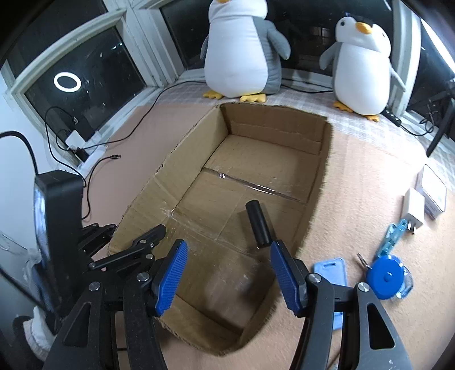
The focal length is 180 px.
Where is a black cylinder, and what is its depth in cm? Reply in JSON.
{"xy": [258, 225], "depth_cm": 18.2}
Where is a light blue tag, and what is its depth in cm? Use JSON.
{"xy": [331, 270], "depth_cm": 14.9}
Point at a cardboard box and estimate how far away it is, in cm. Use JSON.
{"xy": [256, 159], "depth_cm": 23.8}
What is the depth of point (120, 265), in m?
0.13
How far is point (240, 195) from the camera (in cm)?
21.8
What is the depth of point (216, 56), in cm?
27.9
